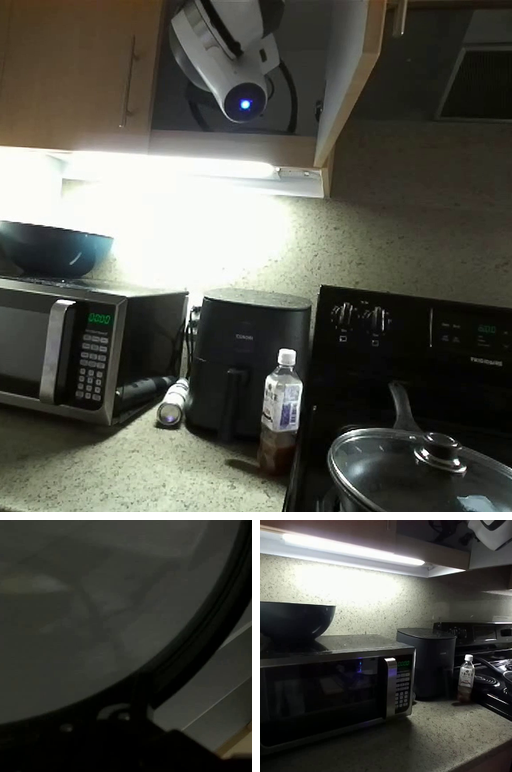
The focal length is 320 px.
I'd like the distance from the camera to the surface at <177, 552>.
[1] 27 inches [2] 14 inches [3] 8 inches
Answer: 2
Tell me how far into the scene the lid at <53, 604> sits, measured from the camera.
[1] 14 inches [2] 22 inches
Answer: 1
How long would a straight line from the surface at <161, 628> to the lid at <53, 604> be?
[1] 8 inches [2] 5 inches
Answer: 2
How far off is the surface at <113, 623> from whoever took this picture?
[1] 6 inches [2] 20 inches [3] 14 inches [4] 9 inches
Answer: 3
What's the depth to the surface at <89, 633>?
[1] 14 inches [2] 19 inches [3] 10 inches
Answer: 1
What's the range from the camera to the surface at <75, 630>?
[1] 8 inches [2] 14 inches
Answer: 2
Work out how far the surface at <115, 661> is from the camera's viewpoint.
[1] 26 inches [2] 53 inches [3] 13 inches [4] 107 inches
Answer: 3
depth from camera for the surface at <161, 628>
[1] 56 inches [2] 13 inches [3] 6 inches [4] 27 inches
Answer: 2
